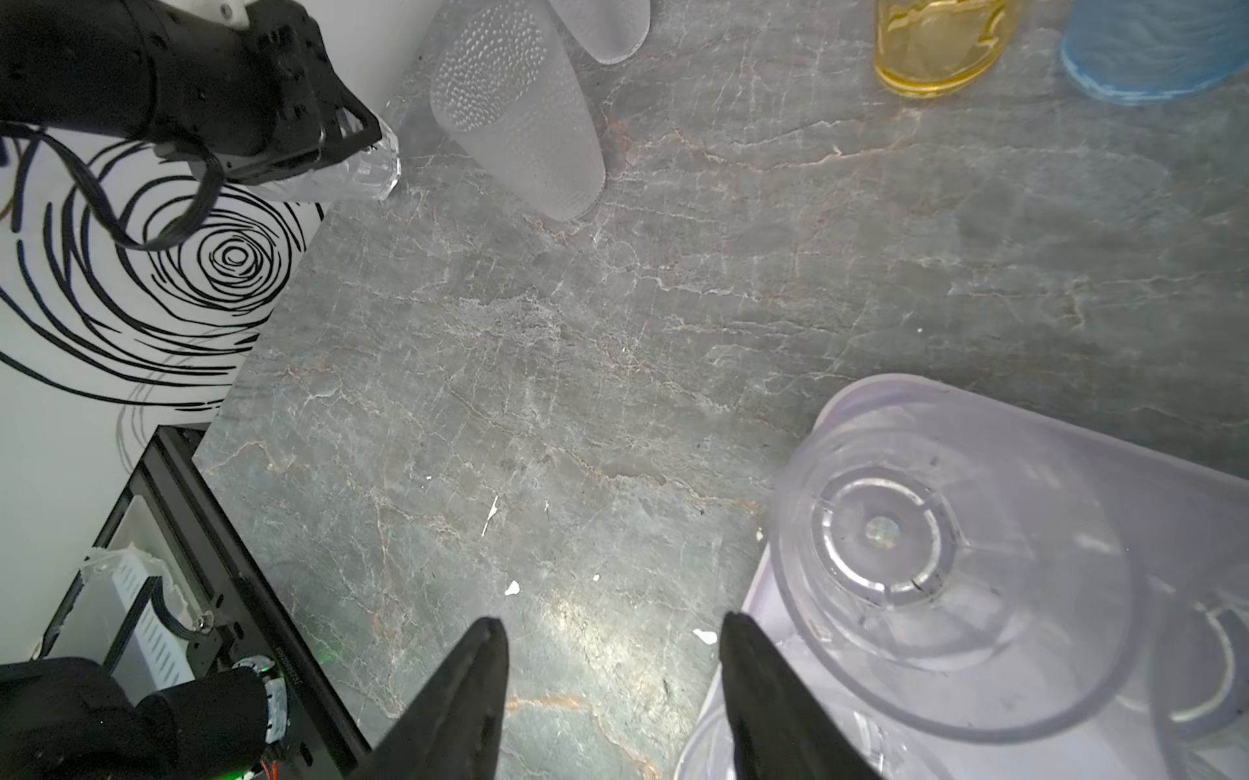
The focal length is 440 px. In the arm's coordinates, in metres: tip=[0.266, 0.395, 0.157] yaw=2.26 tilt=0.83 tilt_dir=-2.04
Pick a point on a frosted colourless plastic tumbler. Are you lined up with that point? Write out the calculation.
Frosted colourless plastic tumbler: pixel (522, 104)
Going straight down, the gripper lands at: (723, 568)
Error right in the image ≈ -0.064 m
Error up in the image ≈ 0.207 m
Image right, in the arm's axes = (cos(yaw), sin(yaw)) = (cos(2.26), sin(2.26)) = (-0.636, 0.772)
Image up, in the arm's axes = (-sin(yaw), cos(yaw)) = (-0.772, -0.636)
Move = error right × image right + error up × image up = -0.064 × (-0.636, 0.772) + 0.207 × (-0.772, -0.636) = (-0.119, -0.181) m
New position = tip + move = (0.266, 0.395) + (-0.119, -0.181) = (0.147, 0.214) m
Distance to move = √((-0.119)² + (-0.181)²) = 0.217 m
Lined up (within 0.02 m)? 0.217 ≥ 0.02, so no
